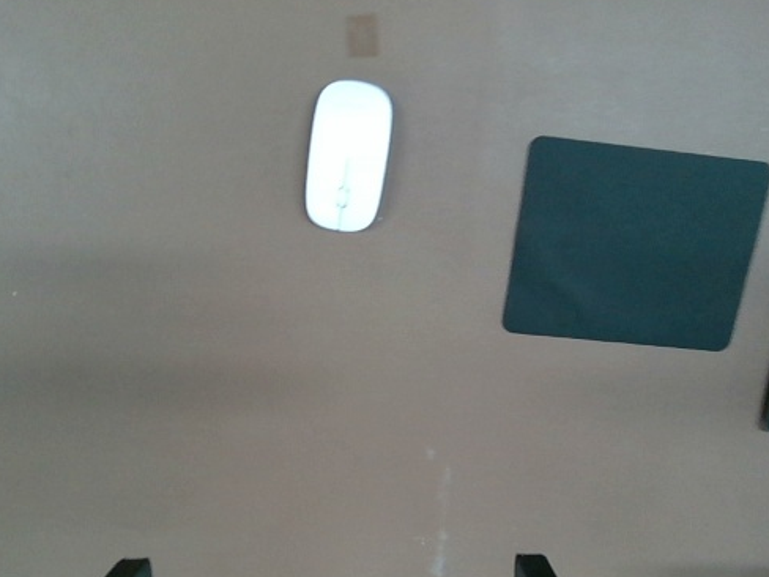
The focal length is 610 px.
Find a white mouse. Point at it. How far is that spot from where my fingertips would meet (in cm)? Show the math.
Where the fingertips would meet: at (336, 567), depth ~ 16.4 cm
White mouse: at (350, 131), depth ~ 47.1 cm
Forward = object depth - fingertip depth = 47.1 - 16.4 = 30.7 cm
Right of the fingertips ~ -0.9 cm
Down from the fingertips ~ -22.0 cm
Straight-line distance = sqrt(forward**2 + right**2 + down**2) = sqrt(30.7**2 + (-0.9)**2 + (-22.0)**2) = 37.8 cm
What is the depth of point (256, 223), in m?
0.49
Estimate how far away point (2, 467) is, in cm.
54.1
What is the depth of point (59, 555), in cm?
56.7
